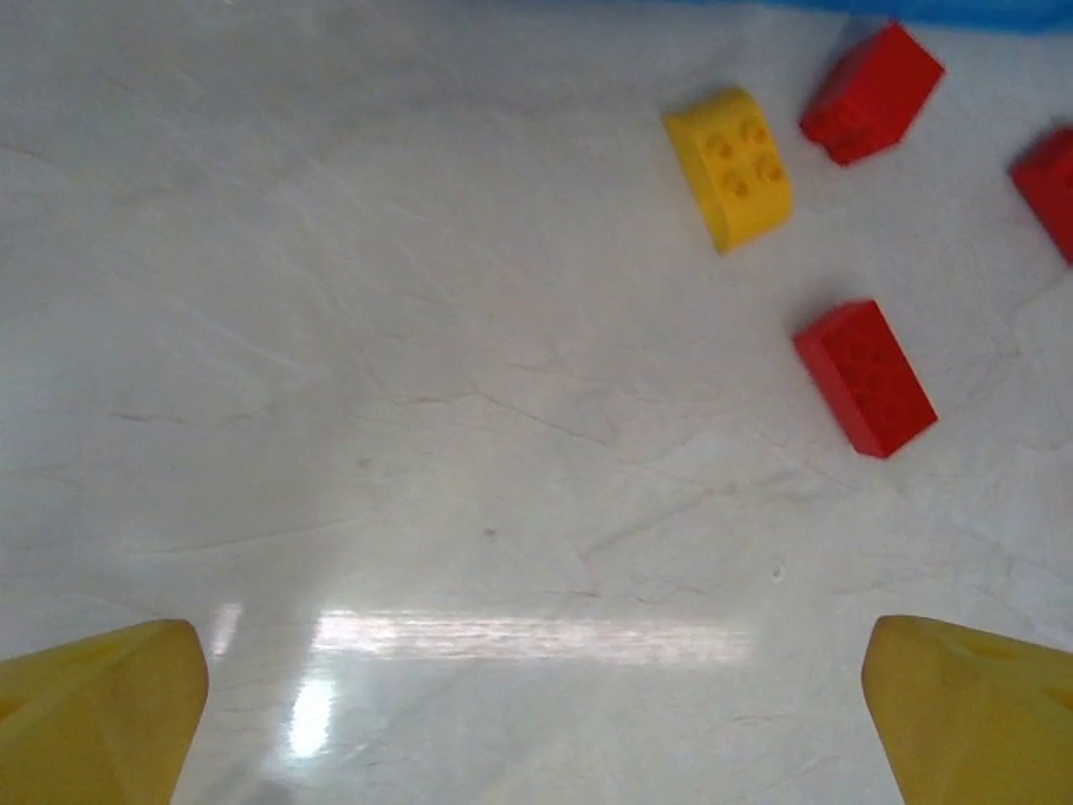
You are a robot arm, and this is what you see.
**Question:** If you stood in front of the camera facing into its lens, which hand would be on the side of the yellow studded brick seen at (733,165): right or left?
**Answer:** left

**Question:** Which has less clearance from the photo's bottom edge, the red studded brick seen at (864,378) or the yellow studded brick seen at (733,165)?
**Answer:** the red studded brick

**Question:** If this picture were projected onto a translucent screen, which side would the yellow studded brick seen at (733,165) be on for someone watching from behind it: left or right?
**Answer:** left

